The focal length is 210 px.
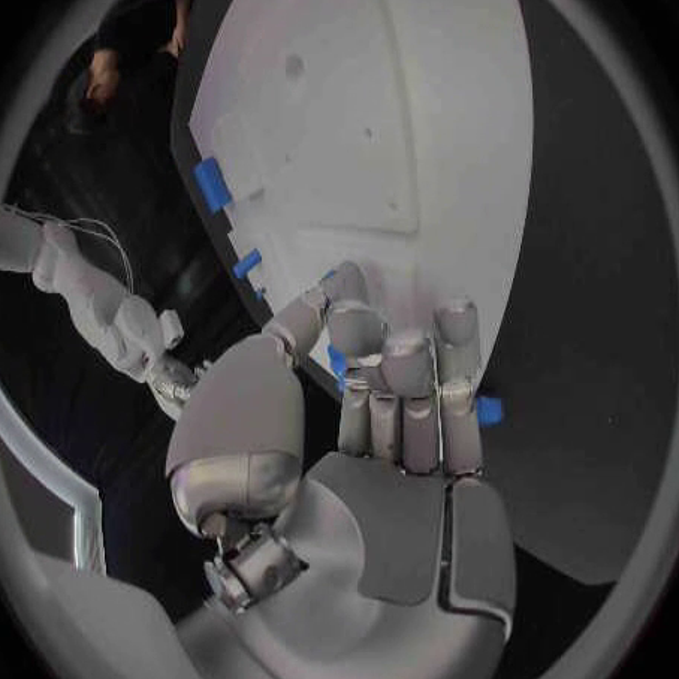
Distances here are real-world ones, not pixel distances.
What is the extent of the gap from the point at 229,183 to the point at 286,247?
12.1 cm

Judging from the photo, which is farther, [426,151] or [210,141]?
[210,141]

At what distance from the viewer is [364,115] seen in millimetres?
74

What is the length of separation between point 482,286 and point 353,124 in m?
0.093

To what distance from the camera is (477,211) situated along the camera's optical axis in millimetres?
73

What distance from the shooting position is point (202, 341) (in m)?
1.222

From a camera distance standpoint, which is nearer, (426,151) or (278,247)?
(426,151)

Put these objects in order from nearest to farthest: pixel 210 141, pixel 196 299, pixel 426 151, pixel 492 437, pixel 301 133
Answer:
1. pixel 426 151
2. pixel 301 133
3. pixel 492 437
4. pixel 210 141
5. pixel 196 299

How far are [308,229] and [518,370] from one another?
0.586 feet

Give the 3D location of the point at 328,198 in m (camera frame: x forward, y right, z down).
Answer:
(0.120, -0.007, -0.073)

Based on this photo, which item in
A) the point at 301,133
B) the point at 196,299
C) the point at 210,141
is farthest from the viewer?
the point at 196,299

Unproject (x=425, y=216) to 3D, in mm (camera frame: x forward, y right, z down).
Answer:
(92, 44, -51)

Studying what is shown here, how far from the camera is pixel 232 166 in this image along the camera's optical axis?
18.6cm

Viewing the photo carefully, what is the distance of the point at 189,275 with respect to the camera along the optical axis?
0.903 m

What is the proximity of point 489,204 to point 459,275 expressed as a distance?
3.6 cm

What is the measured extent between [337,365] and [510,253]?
201 millimetres

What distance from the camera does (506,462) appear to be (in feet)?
0.483

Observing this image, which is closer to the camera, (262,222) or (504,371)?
(504,371)

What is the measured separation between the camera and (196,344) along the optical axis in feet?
3.922

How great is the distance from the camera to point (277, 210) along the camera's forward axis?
18.0 cm

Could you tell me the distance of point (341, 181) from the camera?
10.5cm

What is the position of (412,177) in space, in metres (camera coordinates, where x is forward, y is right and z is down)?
(0.082, 0.035, -0.062)

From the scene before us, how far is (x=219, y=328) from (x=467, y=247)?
1490 mm
